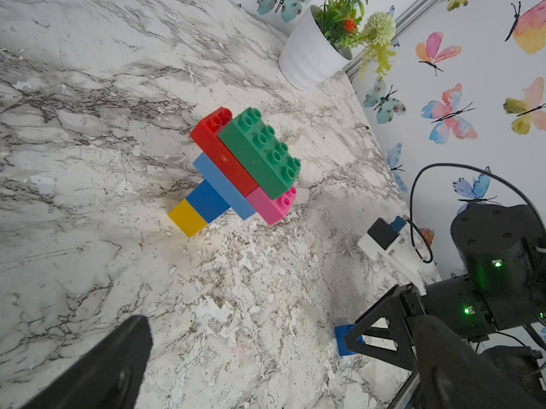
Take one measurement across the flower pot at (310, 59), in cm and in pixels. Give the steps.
True size ≈ 10.6 cm
Opposite edges: (281, 70), (325, 38)
Apparent size = √((325 - 281)² + (70 - 38)²) = 54 px
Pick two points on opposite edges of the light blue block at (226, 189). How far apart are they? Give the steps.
True size ≈ 6.3 cm
Opposite edges: (197, 157), (250, 216)
Apparent size = √((250 - 197)² + (216 - 157)²) = 79 px
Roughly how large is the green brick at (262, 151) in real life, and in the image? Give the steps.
True size ≈ 6.3 cm
Opposite edges: (234, 118), (291, 186)
Apparent size = √((291 - 234)² + (186 - 118)²) = 89 px
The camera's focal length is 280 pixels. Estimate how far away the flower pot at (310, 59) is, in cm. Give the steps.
Distance from the camera = focal length × true size / apparent size = 280 × 10.6 / 54 = 55.0 cm
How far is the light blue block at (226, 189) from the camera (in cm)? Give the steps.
Distance from the camera = focal length × true size / apparent size = 280 × 6.3 / 79 = 22.3 cm
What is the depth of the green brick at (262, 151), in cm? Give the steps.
Distance from the camera = focal length × true size / apparent size = 280 × 6.3 / 89 = 19.8 cm
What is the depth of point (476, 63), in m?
0.719
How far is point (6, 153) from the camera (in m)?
0.212
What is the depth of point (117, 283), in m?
0.224
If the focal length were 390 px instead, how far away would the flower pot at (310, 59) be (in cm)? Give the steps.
Distance from the camera = focal length × true size / apparent size = 390 × 10.6 / 54 = 76.6 cm
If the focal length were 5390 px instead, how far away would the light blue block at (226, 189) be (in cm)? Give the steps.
Distance from the camera = focal length × true size / apparent size = 5390 × 6.3 / 79 = 429.8 cm
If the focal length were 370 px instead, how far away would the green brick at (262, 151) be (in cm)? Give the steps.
Distance from the camera = focal length × true size / apparent size = 370 × 6.3 / 89 = 26.2 cm
